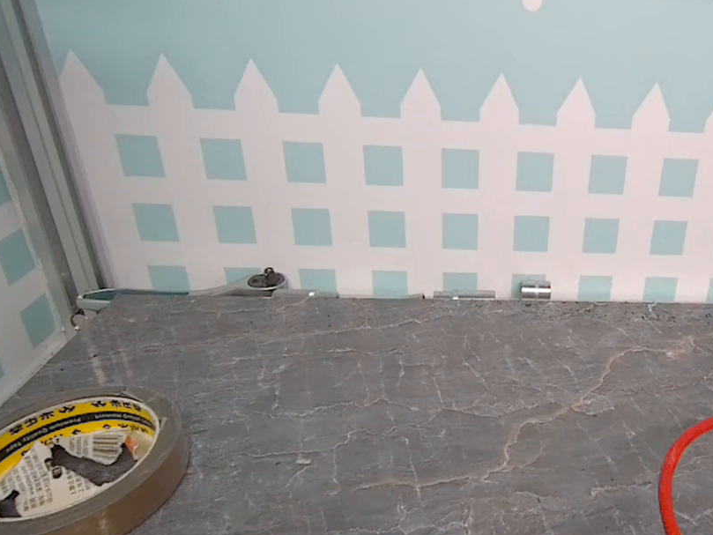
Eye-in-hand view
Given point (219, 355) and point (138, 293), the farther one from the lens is point (138, 293).
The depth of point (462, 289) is 51.9 cm.
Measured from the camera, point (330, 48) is 46.4 cm away.
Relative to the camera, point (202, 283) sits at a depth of 56.2 cm.
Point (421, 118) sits 46.9 cm from the camera.
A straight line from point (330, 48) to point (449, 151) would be 10.8 cm long.
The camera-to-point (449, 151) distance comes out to 47.4 cm.
